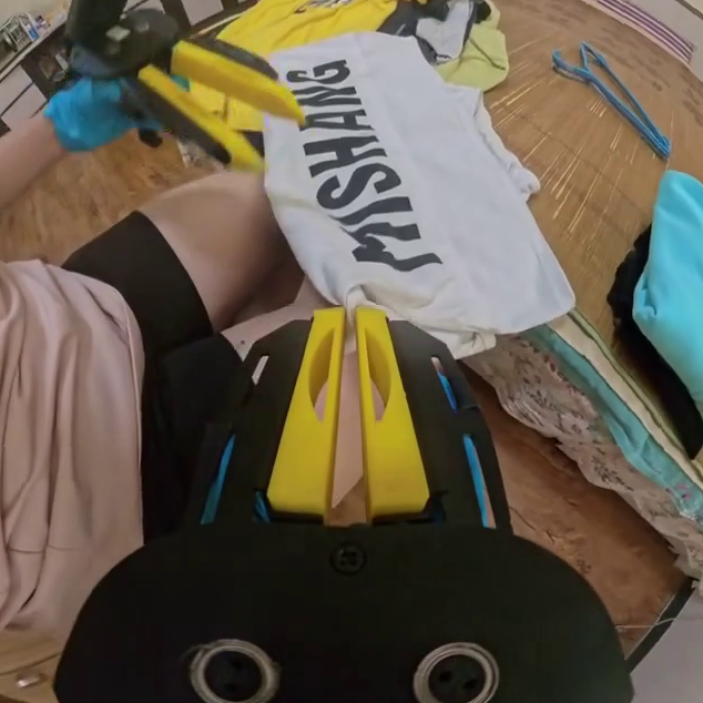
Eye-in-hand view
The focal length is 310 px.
**Question:** Need to know how much deeper the surface at (531, 149) is than the surface at (169, 282). [centimetres] Format: JSON
**Answer:** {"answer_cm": 8.2}

**Question:** At what distance from the camera does the surface at (484, 466) appear? [centimetres] Format: JSON
**Answer:** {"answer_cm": 6.8}

**Question:** I'm trying to tell which is farther from the camera, the surface at (609, 289) or the surface at (138, 192). Format: JSON
**Answer:** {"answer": "surface at (138, 192)"}

**Question:** Is the surface at (111, 190) further back in the scene than the surface at (550, 182)? Format: JSON
**Answer:** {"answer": true}

**Question:** What is the distance between the surface at (609, 289) and the surface at (550, 182), measured point to point? [centimetres] Format: JSON
**Answer:** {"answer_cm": 17.4}

**Question:** Now find how far the surface at (484, 466) is from the surface at (111, 190). [centimetres] Format: JSON
**Answer:** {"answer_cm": 181.6}

**Question:** Distance from the surface at (531, 149) to the surface at (138, 192)? [centimetres] Format: JSON
**Answer:** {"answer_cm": 151.8}

